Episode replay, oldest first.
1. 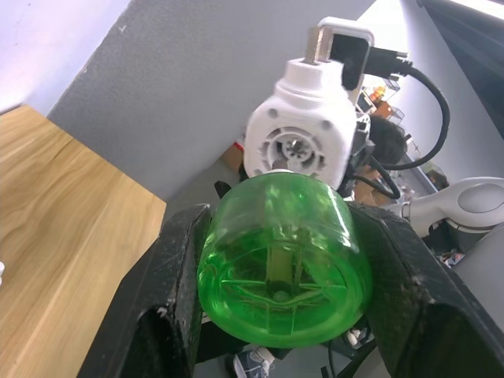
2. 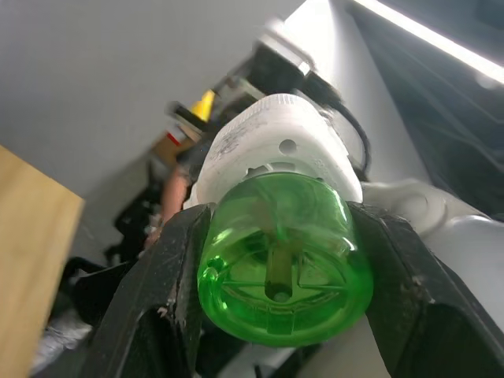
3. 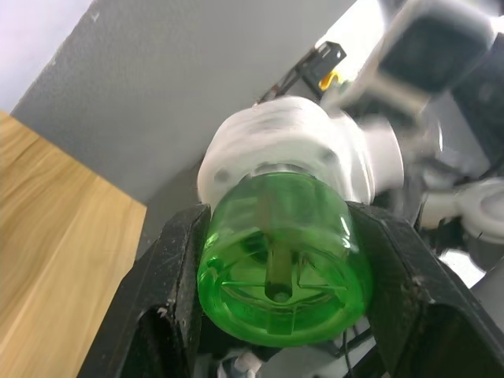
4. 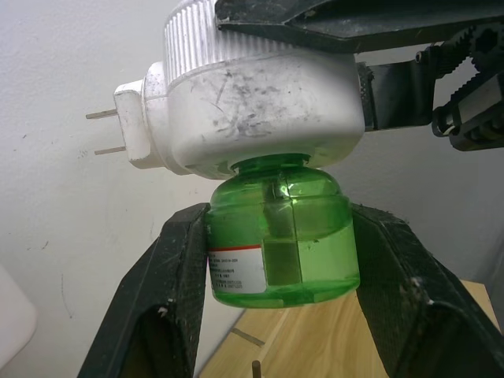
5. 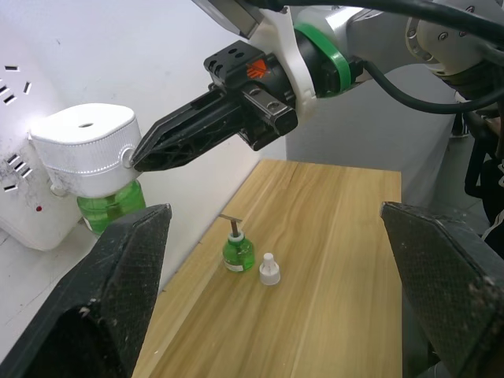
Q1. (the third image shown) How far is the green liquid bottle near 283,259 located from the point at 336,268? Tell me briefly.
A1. Around 12 mm, point to point.

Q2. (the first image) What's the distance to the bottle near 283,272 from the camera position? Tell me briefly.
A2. Roughly 76 mm.

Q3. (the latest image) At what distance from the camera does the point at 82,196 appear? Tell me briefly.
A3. Roughly 186 mm.

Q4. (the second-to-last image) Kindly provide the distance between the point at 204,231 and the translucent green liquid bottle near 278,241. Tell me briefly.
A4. About 24 mm.

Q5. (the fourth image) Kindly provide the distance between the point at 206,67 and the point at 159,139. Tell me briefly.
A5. Looks like 31 mm.

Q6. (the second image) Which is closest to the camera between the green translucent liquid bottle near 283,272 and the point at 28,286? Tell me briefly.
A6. Going with the green translucent liquid bottle near 283,272.

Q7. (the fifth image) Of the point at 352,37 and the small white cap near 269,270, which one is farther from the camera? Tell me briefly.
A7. It would be the small white cap near 269,270.

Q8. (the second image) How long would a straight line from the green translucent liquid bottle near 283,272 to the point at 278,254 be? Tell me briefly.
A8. approx 5 mm

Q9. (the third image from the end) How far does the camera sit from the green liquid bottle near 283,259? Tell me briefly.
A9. The green liquid bottle near 283,259 sits about 75 mm away.

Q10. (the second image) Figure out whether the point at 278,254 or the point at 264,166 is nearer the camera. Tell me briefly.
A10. The point at 278,254 is closer.

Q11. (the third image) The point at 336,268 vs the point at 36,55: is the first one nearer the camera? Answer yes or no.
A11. Yes

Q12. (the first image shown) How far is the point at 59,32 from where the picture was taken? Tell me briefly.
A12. Close to 428 mm.

